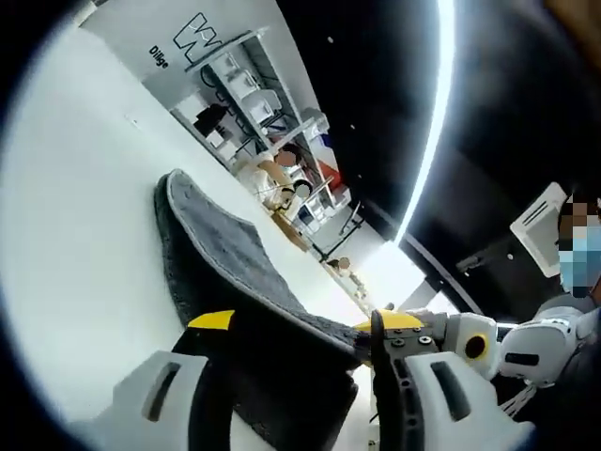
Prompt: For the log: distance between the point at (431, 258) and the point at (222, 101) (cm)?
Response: 584.8 cm.

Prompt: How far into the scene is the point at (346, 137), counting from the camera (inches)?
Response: 144.2 in.

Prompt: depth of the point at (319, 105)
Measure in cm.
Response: 332.4 cm.

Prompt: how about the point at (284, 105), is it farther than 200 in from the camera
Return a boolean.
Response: False

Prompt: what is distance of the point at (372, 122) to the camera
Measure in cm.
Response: 282.2 cm.

